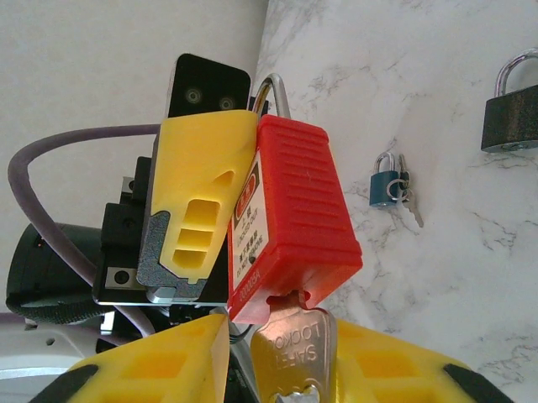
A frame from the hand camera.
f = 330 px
Rebuilding this photo as paper cutout layers, should the dark padlock at column 510, row 107 be placed in front of the red safety padlock at column 294, row 210?
no
Which side of the red safety padlock at column 294, row 210, right or left from the camera's view, can a gripper come in from sideways with no risk of bumping the small blue padlock at column 385, row 188?
left
Suppose the small blue padlock at column 385, row 188 got nudged directly toward the red safety padlock at column 294, row 210. Would it move to the right or left in the image?
left
Between the claim that the metal key at column 296, row 348 is further left than the dark padlock at column 510, row 107 and the claim that the dark padlock at column 510, row 107 is further left than the metal key at column 296, row 348, which is correct, the second claim or the first claim?
the first claim
Listing them left to right as the camera sees them, which should I name first, the dark padlock at column 510, row 107 or the metal key at column 296, row 348?
the metal key
Would a stick that only spans the distance from the camera to the small blue padlock at column 385, row 188 be long enough to touch the dark padlock at column 510, row 107 from the camera?
yes
